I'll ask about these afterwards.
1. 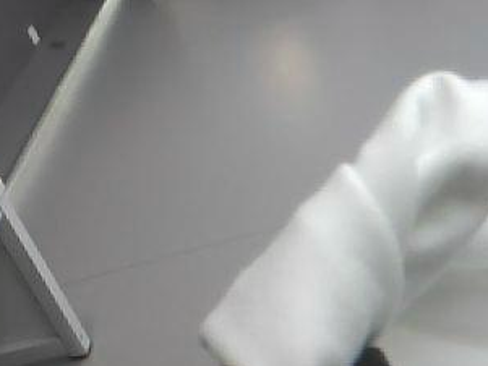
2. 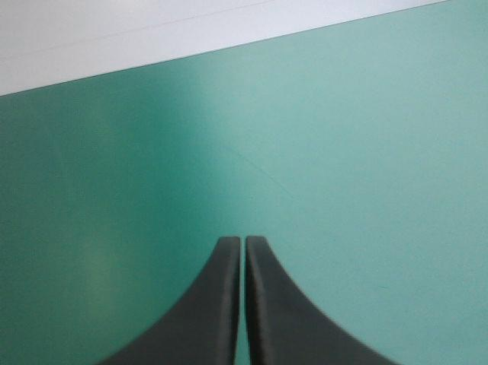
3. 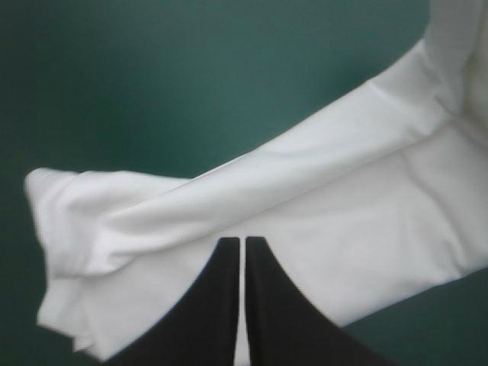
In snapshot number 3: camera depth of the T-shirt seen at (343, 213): 0.3 m.
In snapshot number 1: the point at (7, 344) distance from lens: 2.6 m.
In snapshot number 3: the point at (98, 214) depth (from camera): 0.3 m.
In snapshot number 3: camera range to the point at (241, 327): 0.3 m.
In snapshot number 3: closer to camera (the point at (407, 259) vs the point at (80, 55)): The point at (407, 259).
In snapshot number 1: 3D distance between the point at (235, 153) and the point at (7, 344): 1.1 m.
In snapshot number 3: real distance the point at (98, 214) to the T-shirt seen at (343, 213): 0.2 m.
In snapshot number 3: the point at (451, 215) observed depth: 0.3 m.
